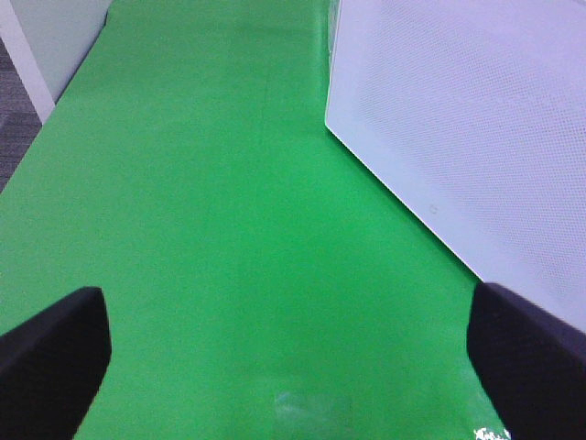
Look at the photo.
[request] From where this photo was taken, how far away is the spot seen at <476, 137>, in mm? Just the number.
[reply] 345
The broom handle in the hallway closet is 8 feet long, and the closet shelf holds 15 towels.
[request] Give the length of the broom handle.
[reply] The broom handle is 8 feet long.
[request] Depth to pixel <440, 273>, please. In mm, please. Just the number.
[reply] 416
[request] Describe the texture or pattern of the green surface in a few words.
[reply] Plain, with no bold pattern
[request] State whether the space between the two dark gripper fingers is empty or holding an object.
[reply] Empty
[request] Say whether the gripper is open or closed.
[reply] The gripper is open.
